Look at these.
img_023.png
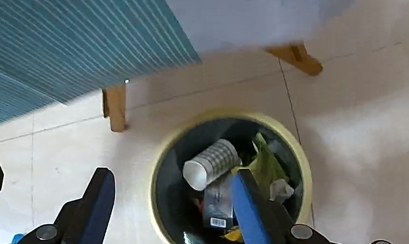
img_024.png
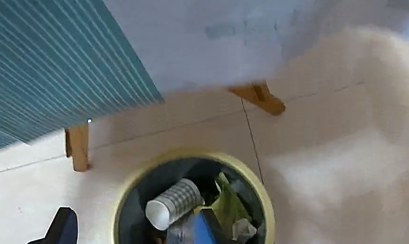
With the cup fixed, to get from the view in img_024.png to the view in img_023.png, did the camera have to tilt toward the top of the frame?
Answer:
No
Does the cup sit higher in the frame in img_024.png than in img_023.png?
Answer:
No
